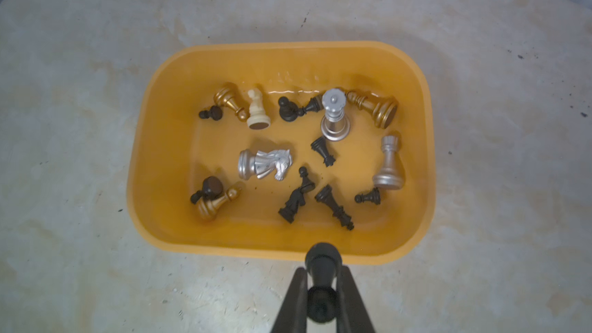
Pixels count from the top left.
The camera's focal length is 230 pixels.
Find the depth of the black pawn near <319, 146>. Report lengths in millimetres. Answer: 238 mm.
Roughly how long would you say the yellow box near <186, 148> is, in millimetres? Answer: 244 mm.
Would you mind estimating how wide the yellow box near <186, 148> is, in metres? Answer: 0.166 m.
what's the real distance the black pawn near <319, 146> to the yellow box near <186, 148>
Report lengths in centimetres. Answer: 13.9 cm.
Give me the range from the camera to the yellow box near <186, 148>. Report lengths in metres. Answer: 0.243 m.
